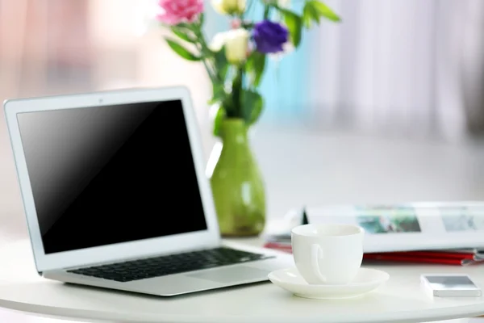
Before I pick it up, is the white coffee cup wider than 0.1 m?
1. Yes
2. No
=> 2. No
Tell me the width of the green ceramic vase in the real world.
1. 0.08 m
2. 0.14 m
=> 1. 0.08 m
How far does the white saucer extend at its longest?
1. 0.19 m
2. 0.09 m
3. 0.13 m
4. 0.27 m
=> 3. 0.13 m
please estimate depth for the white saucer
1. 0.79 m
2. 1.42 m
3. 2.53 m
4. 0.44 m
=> 2. 1.42 m
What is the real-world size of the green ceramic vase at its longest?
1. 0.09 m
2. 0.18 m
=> 2. 0.18 m
